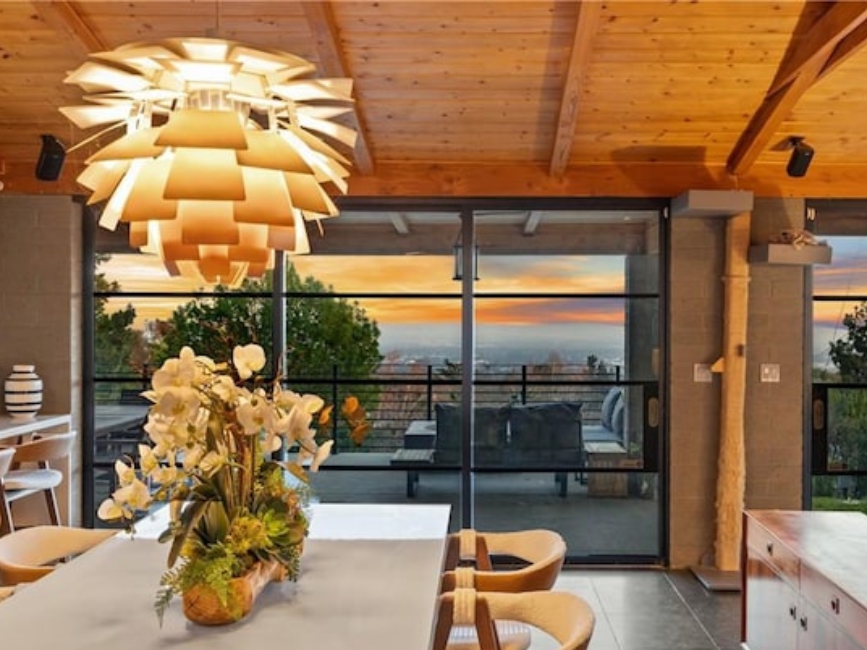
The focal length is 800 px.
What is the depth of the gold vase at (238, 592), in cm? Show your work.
Opposite edges: (182, 611), (284, 576)
Actual size ≈ 25.4 cm
Size in the image = √((284 − 182)² + (611 − 576)²) = 108 px
Distance = focal length × actual size ÷ size in the image = 800 × 25.4 ÷ 108 = 188.1 cm
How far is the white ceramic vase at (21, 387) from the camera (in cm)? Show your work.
Opposite edges: (22, 364), (22, 417)
Actual size ≈ 34.3 cm
Size in the image = 417 − 364 = 53 px
Distance = focal length × actual size ÷ size in the image = 800 × 34.3 ÷ 53 = 517.7 cm
